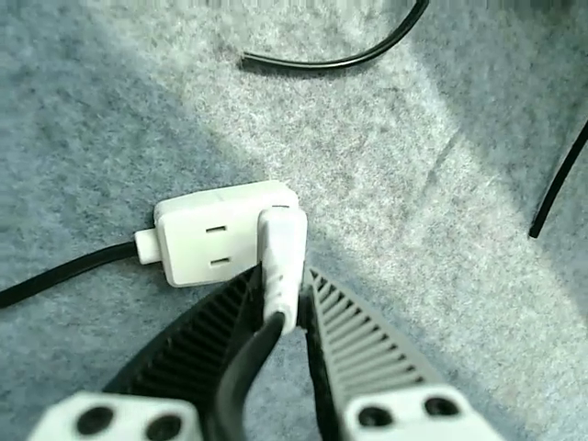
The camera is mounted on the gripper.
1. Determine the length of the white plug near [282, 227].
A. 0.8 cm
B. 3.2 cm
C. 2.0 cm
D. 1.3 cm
B. 3.2 cm
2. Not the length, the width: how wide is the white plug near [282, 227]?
1.2 cm
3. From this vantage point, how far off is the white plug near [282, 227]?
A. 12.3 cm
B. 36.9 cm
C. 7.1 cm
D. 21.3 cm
A. 12.3 cm
